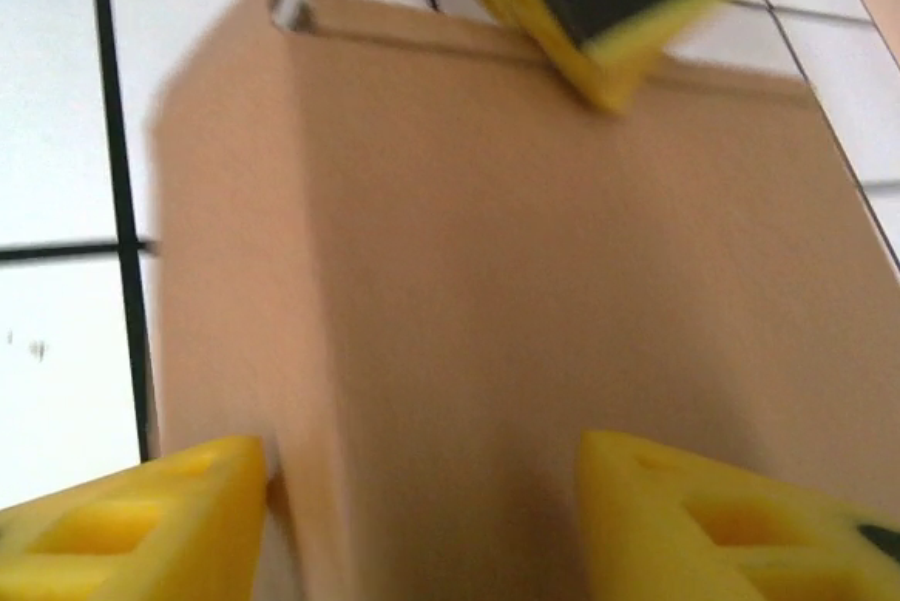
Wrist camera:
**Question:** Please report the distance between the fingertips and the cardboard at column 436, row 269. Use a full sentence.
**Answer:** The gap between the jaw tips and the cardboard at column 436, row 269 is about 1.2 inches.

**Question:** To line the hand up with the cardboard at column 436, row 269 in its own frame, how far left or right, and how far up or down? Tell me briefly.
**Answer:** You'd move 0.1 inches to the right and 0.9 inches up.

